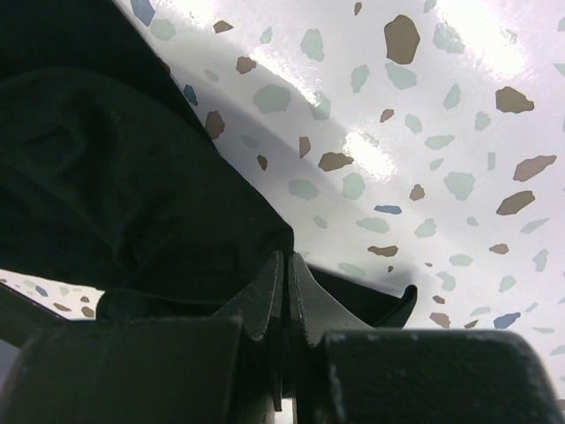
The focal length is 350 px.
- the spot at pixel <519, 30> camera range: 0.150 m
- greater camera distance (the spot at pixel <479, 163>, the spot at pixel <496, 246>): The spot at pixel <496, 246>
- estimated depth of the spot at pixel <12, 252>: 0.280 m
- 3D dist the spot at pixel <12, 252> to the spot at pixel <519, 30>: 0.368 m
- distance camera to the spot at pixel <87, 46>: 0.188 m
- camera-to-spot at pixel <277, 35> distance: 0.170 m
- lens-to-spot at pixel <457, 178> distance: 0.195 m
